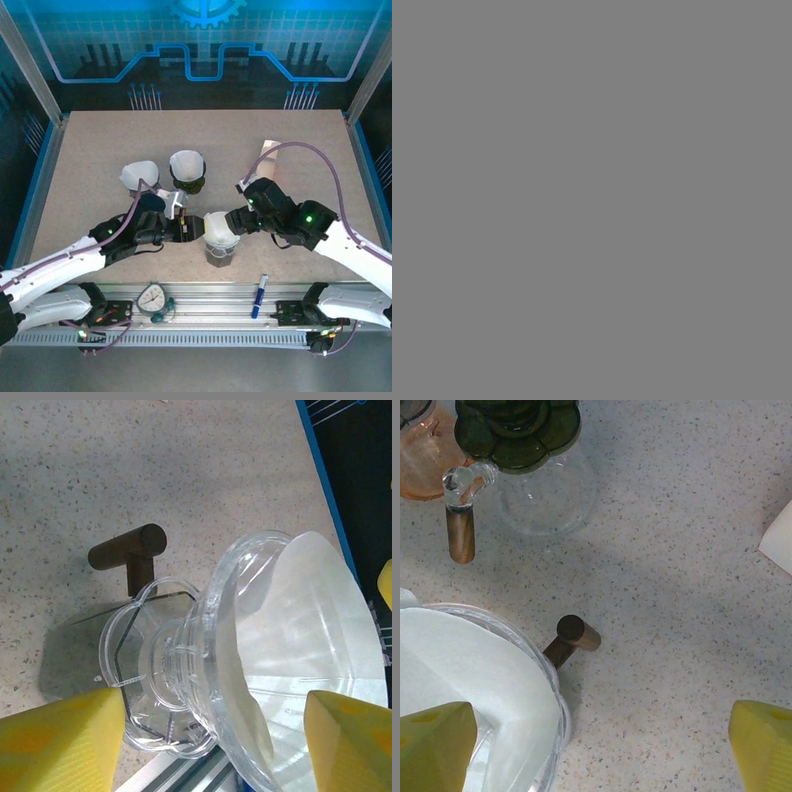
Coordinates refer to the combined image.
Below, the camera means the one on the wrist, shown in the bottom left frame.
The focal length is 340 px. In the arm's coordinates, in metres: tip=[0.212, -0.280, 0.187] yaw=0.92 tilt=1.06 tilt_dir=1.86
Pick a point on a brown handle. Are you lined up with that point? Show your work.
Brown handle: pixel (127, 550)
Spot straight below the gripper: (11, 694)
Error right in the picture ≈ 0.029 m
Error up in the picture ≈ 0.085 m
Picture right, in the arm's axes = (cos(yaw), sin(yaw)) = (cos(0.92), sin(0.92)) = (0.606, 0.796)
Picture up, in the arm's axes = (-sin(yaw), cos(yaw)) = (-0.796, 0.606)
Move = error right × picture right + error up × picture up = 0.029 × (0.606, 0.796) + 0.085 × (-0.796, 0.606) = (-0.050, 0.075) m
Goal = tip + move = (0.212, -0.280) + (-0.050, 0.075) = (0.162, -0.205) m
Distance to move = √((-0.050)² + 0.075²) = 0.090 m
Lined up (within 0.02 m)? 0.090 ≥ 0.02, so no
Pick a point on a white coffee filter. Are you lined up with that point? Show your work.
White coffee filter: pixel (318, 627)
Spot straight below the gripper: (11, 694)
Error right in the picture ≈ 0.087 m
Error up in the picture ≈ 0.035 m
Picture right, in the arm's axes = (cos(yaw), sin(yaw)) = (cos(0.92), sin(0.92)) = (0.606, 0.796)
Picture up, in the arm's axes = (-sin(yaw), cos(yaw)) = (-0.796, 0.606)
Move = error right × picture right + error up × picture up = 0.087 × (0.606, 0.796) + 0.035 × (-0.796, 0.606) = (0.025, 0.090) m
Goal = tip + move = (0.212, -0.280) + (0.025, 0.090) = (0.237, -0.190) m
Distance to move = √(0.025² + 0.090²) = 0.093 m
Lined up (within 0.02 m)? 0.093 ≥ 0.02, so no
